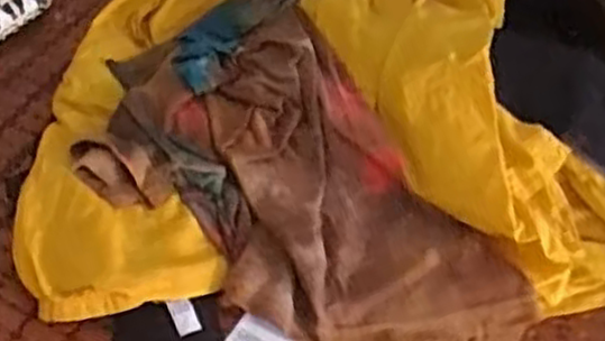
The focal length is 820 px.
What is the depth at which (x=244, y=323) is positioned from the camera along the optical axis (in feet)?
1.827

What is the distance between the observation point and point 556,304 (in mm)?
612

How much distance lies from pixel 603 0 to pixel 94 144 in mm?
517

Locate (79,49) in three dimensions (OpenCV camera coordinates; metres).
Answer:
(-0.206, -0.111, 0.736)

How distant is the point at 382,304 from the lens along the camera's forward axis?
1.901 ft

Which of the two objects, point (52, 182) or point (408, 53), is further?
point (408, 53)

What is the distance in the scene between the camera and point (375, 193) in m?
0.645

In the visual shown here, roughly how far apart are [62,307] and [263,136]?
0.718ft

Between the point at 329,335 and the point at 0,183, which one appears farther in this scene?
the point at 0,183

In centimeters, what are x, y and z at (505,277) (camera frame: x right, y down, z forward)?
(14.0, 7.4, 59.4)

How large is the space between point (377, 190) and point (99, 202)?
8.43 inches

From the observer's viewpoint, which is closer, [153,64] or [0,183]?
[0,183]

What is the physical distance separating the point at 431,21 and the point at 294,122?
0.150 m

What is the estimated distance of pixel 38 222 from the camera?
1.878ft

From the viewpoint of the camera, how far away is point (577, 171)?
2.139 feet

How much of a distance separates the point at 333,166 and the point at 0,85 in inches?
11.79

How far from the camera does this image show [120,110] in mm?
650

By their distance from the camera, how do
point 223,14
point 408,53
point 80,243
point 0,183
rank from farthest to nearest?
point 223,14
point 408,53
point 0,183
point 80,243

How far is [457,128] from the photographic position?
646 millimetres

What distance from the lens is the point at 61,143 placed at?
0.628 metres

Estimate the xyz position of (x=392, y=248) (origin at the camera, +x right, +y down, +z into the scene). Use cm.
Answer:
(6.4, 5.6, 60.9)

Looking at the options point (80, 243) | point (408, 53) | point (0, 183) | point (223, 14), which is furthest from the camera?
point (223, 14)

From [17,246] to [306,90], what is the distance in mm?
266
